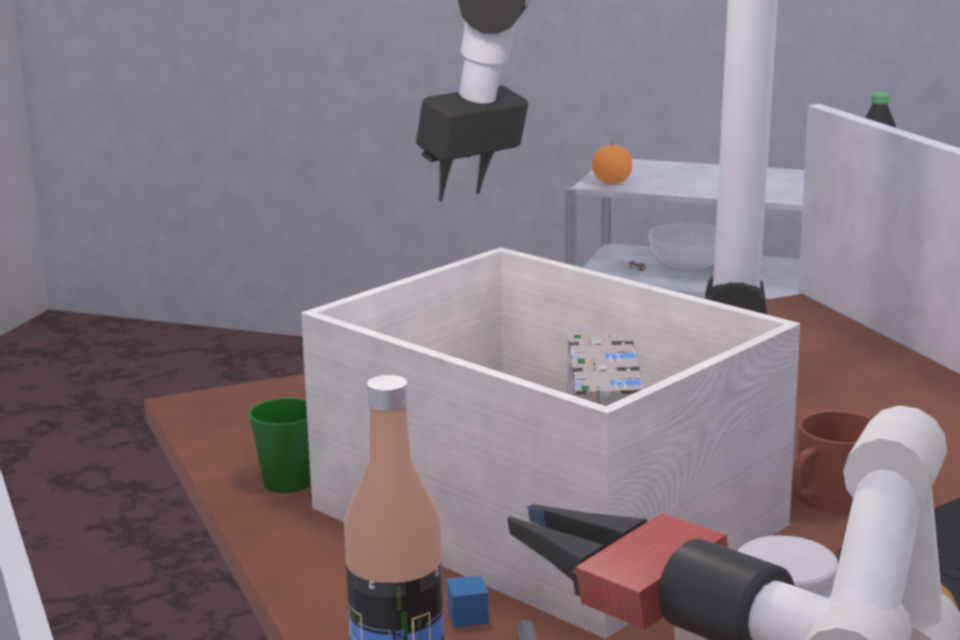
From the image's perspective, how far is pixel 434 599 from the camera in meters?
1.243

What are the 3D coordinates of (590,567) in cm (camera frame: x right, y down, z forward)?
(7.9, 17.7, 112.9)

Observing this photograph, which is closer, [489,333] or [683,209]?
[489,333]

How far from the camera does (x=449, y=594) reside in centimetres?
145.2

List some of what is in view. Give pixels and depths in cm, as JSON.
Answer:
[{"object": "mug", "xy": [825, 459], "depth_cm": 163.3}, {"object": "block", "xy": [467, 601], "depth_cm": 143.7}]

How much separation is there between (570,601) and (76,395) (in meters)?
2.913

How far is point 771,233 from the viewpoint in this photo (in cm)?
396.7

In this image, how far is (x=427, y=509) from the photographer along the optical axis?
1.224 m

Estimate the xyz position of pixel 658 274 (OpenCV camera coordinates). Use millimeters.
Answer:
(317, -81, 2808)

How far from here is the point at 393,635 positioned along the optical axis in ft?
4.048

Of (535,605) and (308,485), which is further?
(308,485)

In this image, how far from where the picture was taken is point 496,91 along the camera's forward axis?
1.835 metres

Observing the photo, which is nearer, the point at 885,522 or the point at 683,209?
the point at 885,522

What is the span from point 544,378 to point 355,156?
2.562 meters

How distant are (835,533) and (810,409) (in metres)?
0.327

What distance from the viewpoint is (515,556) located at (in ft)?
4.846

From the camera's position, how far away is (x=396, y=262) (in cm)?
434.3

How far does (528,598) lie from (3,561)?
51.1 centimetres
